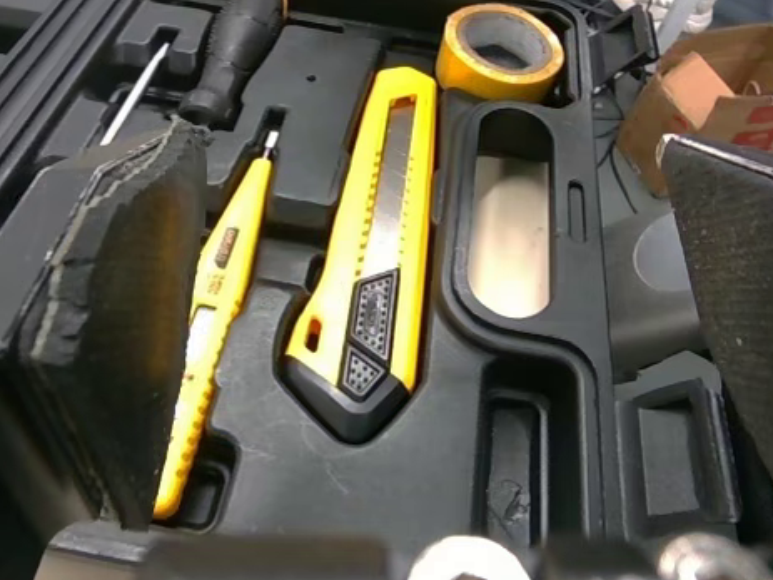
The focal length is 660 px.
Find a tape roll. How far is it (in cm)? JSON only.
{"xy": [500, 54], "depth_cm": 25.4}
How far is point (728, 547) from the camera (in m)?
0.052
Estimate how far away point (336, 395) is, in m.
0.169
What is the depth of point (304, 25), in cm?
28.7
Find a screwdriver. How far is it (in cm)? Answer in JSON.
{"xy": [224, 266], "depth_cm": 19.2}
